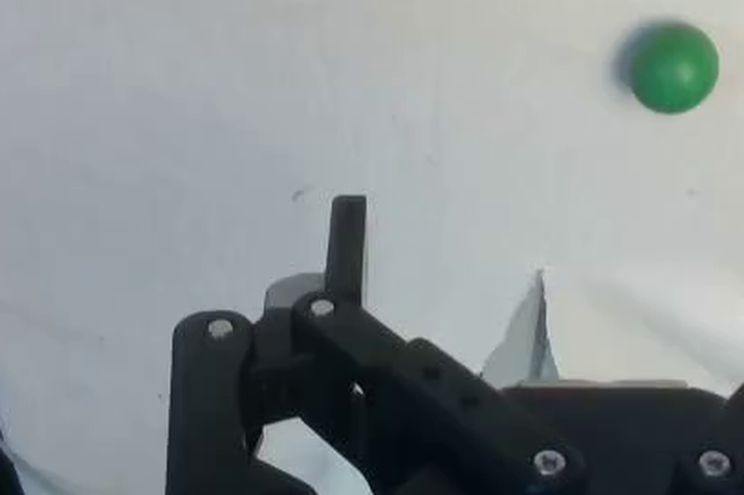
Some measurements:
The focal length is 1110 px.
Check whether the width of the ball is under 2.3 cm. (Y/N) N
What's the z-distance of the ball from the camera? Reply in plain English. The depth is 54.3 cm.
